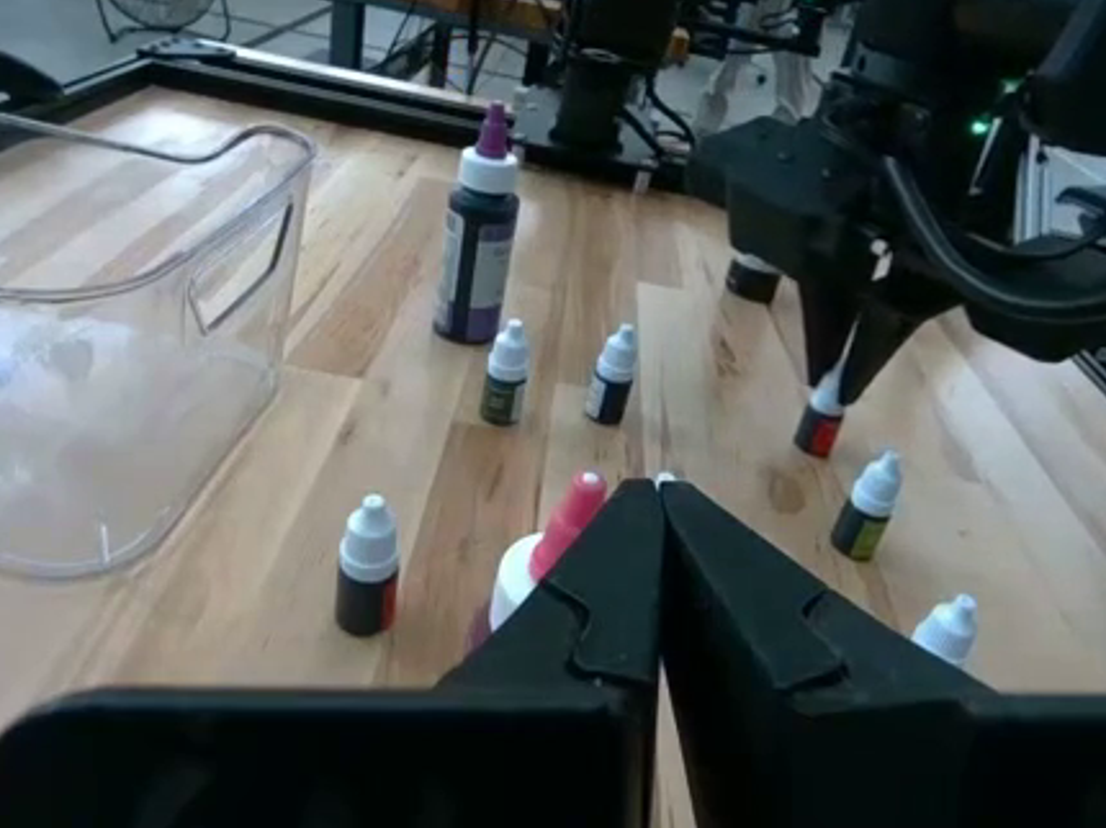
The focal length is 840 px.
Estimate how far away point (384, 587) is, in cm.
25.6
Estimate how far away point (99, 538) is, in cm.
27.2
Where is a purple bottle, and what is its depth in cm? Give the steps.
Location: (479, 222)
Edges: (462, 339), (499, 103)
Apparent size = sqrt((499 - 462)^2 + (339 - 103)^2) = 239 px
Actual size: about 11.8 cm
Depth = focal length * actual size / apparent size = 840 * 11.8 / 239 = 41.5 cm
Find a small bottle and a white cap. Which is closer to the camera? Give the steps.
Small bottle: pixel (618, 361), depth: about 38.1 cm
White cap: pixel (371, 525), depth: about 24.7 cm
Compare the depths: 24.7 < 38.1
Closer: white cap
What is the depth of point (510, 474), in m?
0.34
